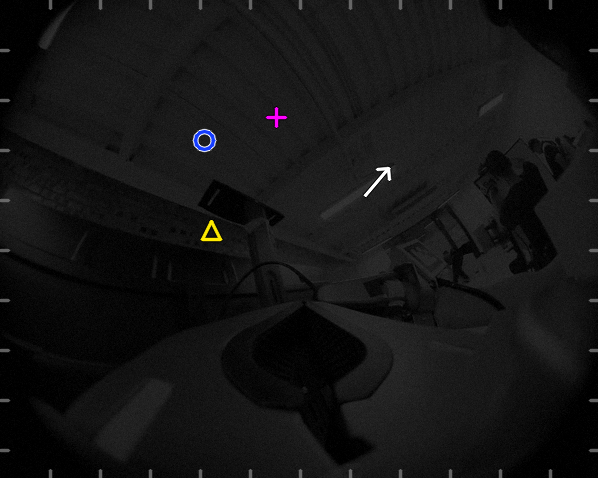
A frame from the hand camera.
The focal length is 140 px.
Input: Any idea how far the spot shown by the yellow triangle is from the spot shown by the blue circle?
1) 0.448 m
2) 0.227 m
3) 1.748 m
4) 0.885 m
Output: 4
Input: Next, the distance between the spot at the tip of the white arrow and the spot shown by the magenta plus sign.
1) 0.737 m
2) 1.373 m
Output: 2
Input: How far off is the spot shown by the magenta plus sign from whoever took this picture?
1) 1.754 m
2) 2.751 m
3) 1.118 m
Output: 3
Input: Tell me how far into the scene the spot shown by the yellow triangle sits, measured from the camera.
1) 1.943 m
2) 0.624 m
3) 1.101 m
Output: 3
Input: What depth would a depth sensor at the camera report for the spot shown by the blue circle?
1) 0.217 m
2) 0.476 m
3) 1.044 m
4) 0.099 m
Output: 3
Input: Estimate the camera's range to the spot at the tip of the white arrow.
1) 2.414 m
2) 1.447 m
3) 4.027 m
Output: 2
